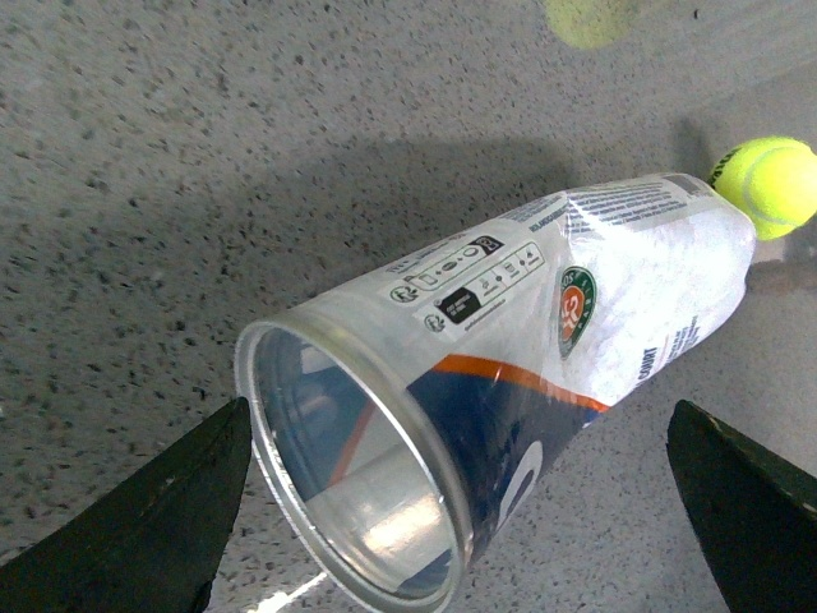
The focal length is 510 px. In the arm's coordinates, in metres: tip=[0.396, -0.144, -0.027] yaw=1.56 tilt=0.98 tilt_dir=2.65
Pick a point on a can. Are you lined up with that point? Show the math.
Can: pixel (418, 392)
Spot straight below the gripper: (452, 421)
Gap right in the picture ≈ -0.011 m
Gap up in the picture ≈ 0.004 m
Picture right, in the arm's axes = (cos(yaw), sin(yaw)) = (cos(1.56), sin(1.56)) = (0.011, 1.000)
Picture up, in the arm's axes = (-sin(yaw), cos(yaw)) = (-1.000, 0.011)
Move = gap right * picture right + gap up * picture up = -0.011 * (0.011, 1.000) + 0.004 * (-1.000, 0.011) = (-0.004, -0.011) m
Target = tip + move = (0.396, -0.144) + (-0.004, -0.011) = (0.392, -0.155) m
Length of the move = sqrt((-0.004)^2 + (-0.011)^2) = 0.012 m
Lined up (within 0.02 m)? 0.012 < 0.02, so yes
